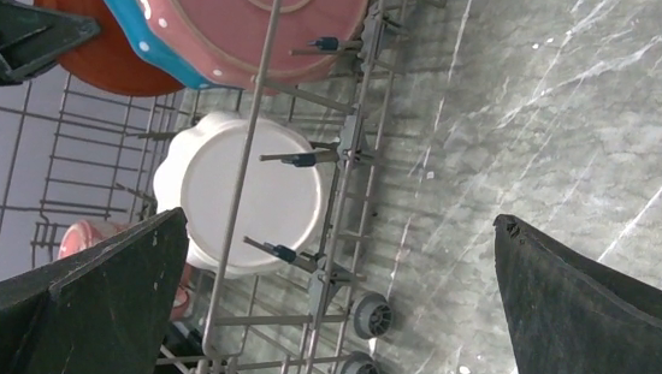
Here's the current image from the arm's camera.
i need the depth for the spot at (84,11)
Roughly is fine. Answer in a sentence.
In camera coordinates, the spot at (84,11) has a depth of 46cm.

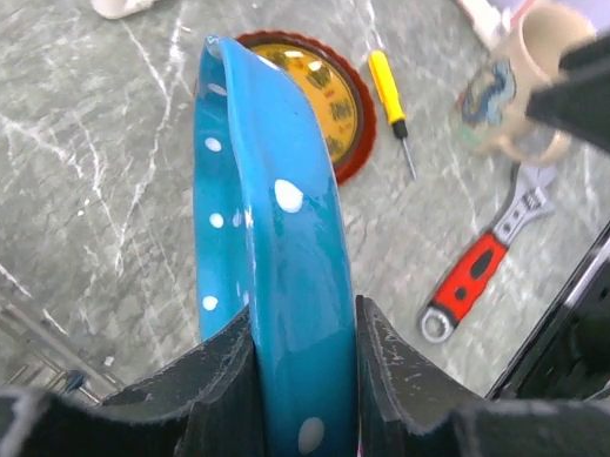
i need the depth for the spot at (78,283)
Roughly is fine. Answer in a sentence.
In camera coordinates, the spot at (78,283) has a depth of 41cm.

